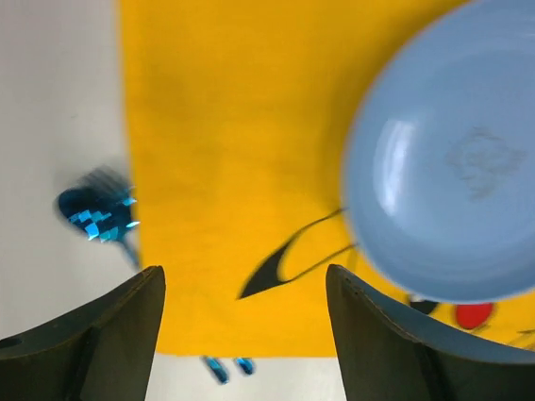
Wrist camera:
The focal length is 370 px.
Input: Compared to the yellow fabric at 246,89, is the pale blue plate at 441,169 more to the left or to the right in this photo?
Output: Right.
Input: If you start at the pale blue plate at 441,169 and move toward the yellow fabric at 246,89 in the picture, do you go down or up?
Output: Up.
